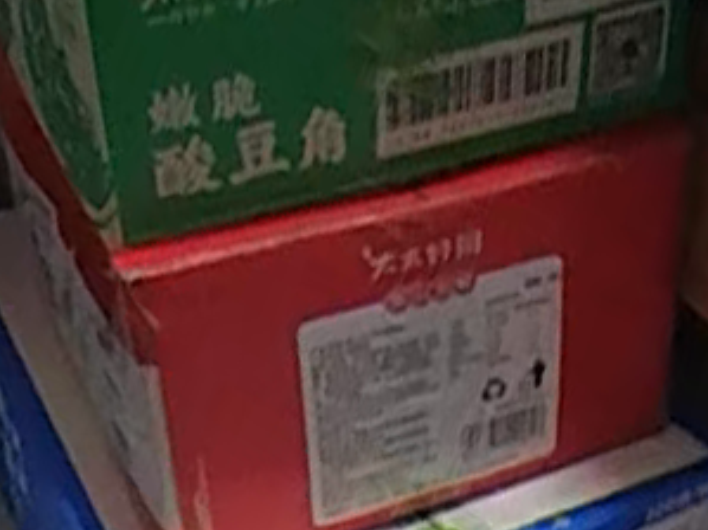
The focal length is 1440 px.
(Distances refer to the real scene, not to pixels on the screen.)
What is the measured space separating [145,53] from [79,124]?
0.165 ft

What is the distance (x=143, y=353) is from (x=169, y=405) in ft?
0.08

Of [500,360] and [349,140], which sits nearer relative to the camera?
[349,140]

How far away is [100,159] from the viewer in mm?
529

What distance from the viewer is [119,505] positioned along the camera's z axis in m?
0.69

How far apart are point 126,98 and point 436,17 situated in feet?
0.39

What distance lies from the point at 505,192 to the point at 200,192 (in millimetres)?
123

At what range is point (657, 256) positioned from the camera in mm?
624

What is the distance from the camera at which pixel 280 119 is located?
534mm

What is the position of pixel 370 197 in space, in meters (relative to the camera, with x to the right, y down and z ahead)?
(0.006, -0.026, 0.561)

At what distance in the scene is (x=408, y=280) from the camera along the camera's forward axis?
22.60 inches

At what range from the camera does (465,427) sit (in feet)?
2.06

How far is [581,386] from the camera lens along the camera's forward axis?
2.114 ft

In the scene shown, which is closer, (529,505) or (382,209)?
(382,209)

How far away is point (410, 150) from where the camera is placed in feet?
1.85

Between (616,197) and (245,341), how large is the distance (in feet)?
0.54

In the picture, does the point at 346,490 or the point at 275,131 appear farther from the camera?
the point at 346,490

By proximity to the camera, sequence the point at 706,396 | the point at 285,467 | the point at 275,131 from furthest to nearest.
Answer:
the point at 706,396 → the point at 285,467 → the point at 275,131

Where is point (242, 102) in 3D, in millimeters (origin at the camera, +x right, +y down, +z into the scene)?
(-41, -59, 523)

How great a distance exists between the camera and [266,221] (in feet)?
1.80

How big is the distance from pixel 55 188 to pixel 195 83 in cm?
13.6

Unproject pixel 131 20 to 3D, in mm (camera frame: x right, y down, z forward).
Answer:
(-76, -84, 491)

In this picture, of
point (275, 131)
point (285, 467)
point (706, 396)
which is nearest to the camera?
point (275, 131)
